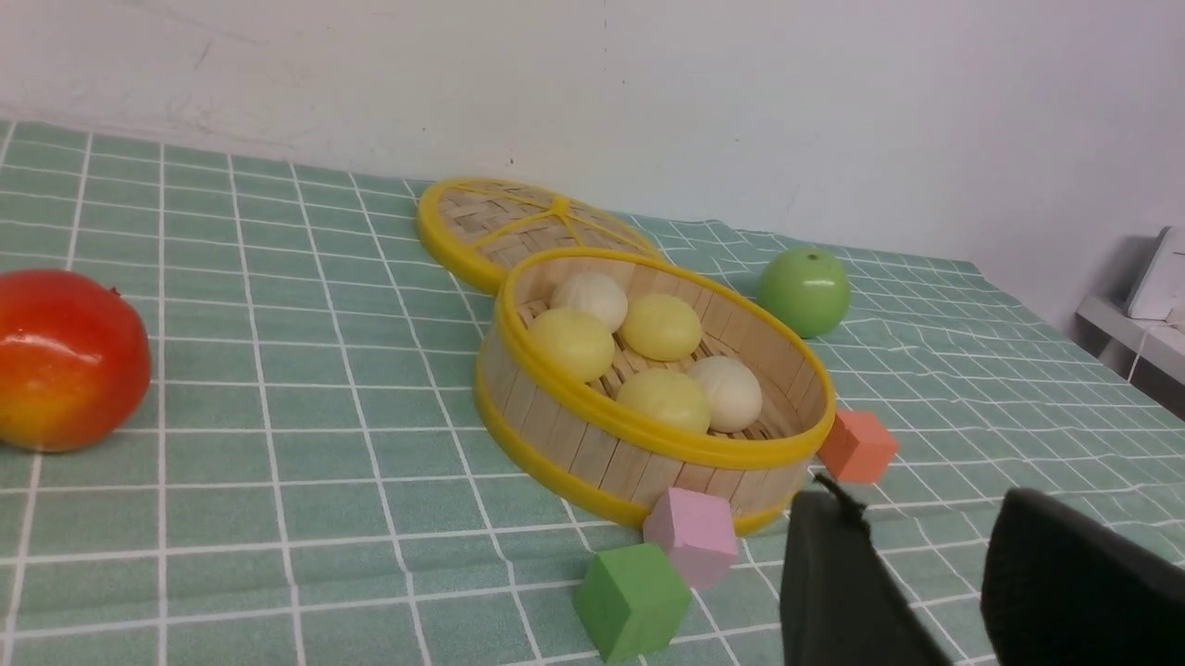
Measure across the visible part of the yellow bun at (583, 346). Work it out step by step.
Real size ≈ 5.2 cm
Endpoints: (542, 313), (610, 368)
Size in pixels = √((610 − 542)² + (368 − 313)²) = 87 px
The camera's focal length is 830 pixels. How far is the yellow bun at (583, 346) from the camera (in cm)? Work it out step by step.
Distance from the camera = focal length × real size / size in pixels = 830 × 5.2 / 87 = 49.6 cm
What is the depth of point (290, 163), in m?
0.709
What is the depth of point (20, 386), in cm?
32.9
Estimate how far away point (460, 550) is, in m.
0.399
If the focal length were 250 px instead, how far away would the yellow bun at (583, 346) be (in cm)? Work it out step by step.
Distance from the camera = focal length × real size / size in pixels = 250 × 5.2 / 87 = 14.9 cm
